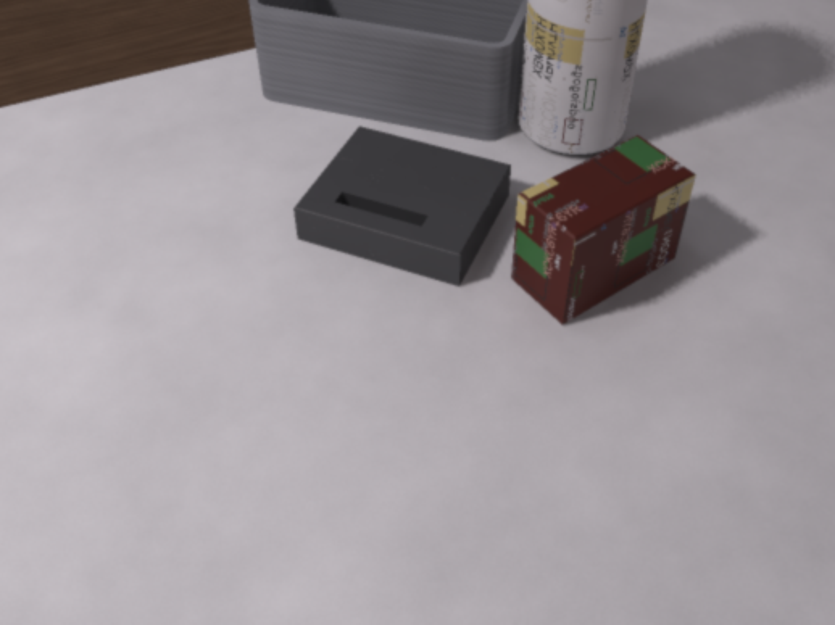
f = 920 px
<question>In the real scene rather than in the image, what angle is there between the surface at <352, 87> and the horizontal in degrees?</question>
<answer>90 degrees</answer>
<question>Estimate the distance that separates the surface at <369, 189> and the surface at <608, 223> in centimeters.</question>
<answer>11.0 cm</answer>
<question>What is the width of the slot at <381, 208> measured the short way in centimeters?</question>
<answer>0.7 cm</answer>
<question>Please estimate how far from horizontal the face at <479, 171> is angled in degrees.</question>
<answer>0 degrees</answer>
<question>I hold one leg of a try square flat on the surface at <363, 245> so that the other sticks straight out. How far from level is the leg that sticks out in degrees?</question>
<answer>0 degrees</answer>
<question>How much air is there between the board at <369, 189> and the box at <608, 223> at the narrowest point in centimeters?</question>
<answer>1.8 cm</answer>
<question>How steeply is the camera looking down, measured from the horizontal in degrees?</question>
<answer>48 degrees</answer>
